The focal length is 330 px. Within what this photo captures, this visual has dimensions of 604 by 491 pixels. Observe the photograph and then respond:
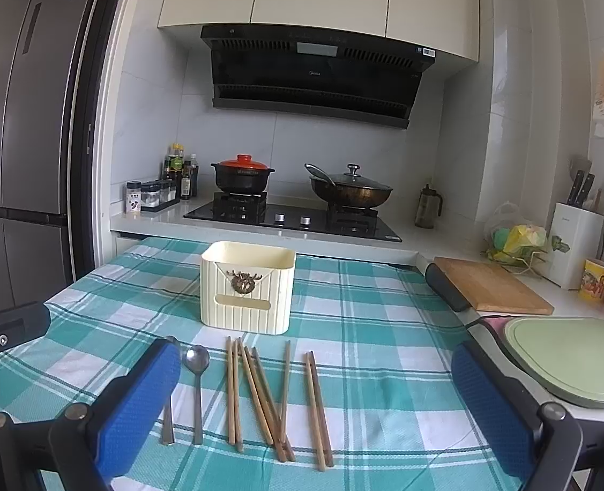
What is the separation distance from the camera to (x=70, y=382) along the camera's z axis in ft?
1.11

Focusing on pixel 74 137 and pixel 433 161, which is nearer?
pixel 74 137

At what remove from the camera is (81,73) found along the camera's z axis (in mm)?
776

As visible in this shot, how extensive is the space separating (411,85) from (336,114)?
351mm

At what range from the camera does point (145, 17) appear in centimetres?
87.4

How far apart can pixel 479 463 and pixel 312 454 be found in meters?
0.20

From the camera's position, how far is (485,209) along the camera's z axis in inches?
39.83

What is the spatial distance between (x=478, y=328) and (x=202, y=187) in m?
1.34

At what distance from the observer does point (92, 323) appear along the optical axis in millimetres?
487

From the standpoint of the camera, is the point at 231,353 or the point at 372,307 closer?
the point at 231,353

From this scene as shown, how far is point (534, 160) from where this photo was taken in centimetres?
90.8

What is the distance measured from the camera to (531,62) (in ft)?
2.81

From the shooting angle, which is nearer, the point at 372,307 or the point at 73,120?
the point at 372,307

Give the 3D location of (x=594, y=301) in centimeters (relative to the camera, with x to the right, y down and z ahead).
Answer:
(81.7, 16.1, 64.3)

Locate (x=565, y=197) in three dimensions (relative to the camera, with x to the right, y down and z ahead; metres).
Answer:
(0.861, -0.157, 0.819)

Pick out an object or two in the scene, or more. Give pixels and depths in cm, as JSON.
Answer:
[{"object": "wooden board", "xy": [491, 287], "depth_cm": 66.0}, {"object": "green cutting board", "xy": [583, 358], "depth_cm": 36.9}]

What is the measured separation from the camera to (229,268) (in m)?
0.52

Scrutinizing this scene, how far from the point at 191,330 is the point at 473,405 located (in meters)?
0.52
